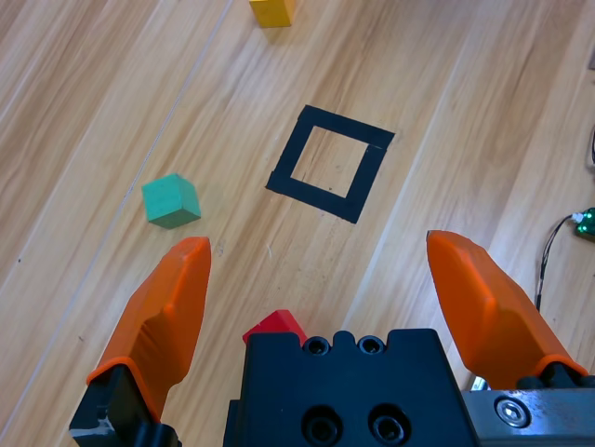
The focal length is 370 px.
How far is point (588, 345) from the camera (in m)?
0.294
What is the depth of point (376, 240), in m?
0.350
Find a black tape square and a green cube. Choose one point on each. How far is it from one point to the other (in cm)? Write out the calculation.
Black tape square: pixel (348, 207), depth ≈ 36.4 cm
Green cube: pixel (172, 207), depth ≈ 36.2 cm
Gap across the image ≈ 17.4 cm
Depth gap = 36.4 − 36.2 = 0.2 cm
Total distance = √(gap across the image² + depth gap²) = √(17.4² + 0.2²) = 17.4 cm
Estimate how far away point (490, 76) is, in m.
0.361
